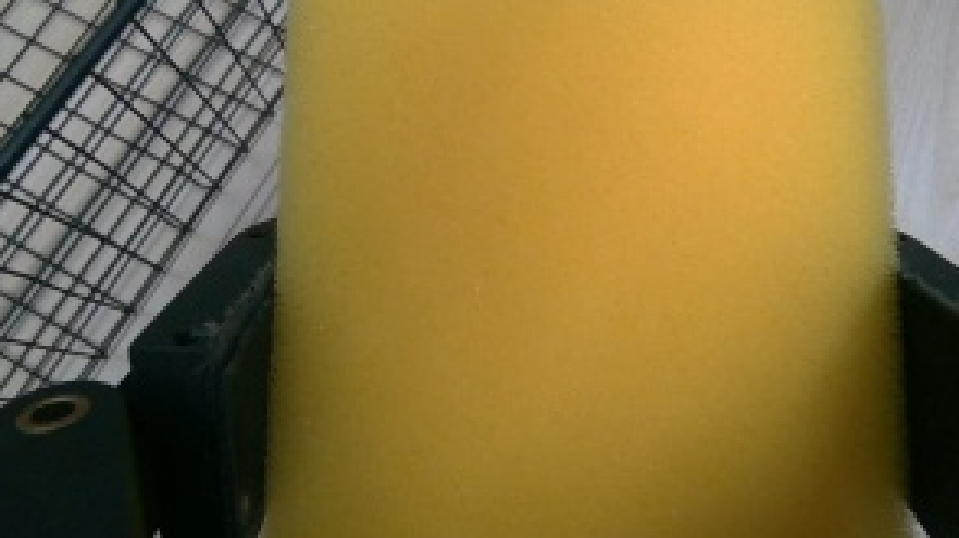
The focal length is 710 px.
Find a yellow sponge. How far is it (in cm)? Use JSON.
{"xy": [585, 399], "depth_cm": 7.1}
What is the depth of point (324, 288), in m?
0.073
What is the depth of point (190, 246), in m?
0.197
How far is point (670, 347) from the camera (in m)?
0.072
